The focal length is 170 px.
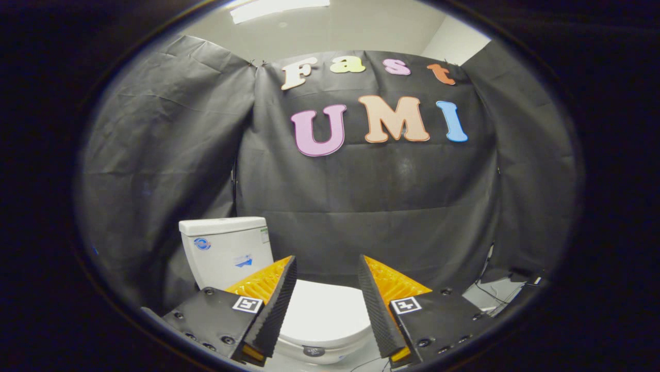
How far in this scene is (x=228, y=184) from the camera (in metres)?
0.763

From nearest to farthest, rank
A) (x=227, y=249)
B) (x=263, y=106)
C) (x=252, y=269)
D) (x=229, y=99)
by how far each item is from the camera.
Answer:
1. (x=227, y=249)
2. (x=252, y=269)
3. (x=229, y=99)
4. (x=263, y=106)

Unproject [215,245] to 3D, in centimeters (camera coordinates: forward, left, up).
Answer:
(39.9, 36.4, -18.3)

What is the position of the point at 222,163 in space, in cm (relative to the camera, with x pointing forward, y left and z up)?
(71.2, 56.8, 17.4)

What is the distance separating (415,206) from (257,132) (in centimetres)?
97.2

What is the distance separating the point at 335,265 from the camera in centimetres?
77.8

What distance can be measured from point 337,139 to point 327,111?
0.630ft

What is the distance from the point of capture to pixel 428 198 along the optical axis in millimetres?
730

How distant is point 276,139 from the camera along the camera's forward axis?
0.844 metres

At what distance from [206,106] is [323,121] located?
2.145ft

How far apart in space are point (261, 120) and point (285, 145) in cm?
27.5

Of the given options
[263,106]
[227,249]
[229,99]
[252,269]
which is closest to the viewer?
[227,249]

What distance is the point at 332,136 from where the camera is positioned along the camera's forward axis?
30.99 inches

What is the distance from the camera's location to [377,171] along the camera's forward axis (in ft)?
2.499

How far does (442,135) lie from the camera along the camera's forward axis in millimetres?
707

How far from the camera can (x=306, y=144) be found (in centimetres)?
81.9

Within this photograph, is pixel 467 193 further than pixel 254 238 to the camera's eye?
Yes

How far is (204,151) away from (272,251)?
682 mm

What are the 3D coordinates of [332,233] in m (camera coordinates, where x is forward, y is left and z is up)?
(0.788, 0.009, -0.221)

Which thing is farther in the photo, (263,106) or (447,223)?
(263,106)

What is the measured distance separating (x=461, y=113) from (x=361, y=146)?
2.310ft

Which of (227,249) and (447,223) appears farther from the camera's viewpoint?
(447,223)

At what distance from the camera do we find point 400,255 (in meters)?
0.738
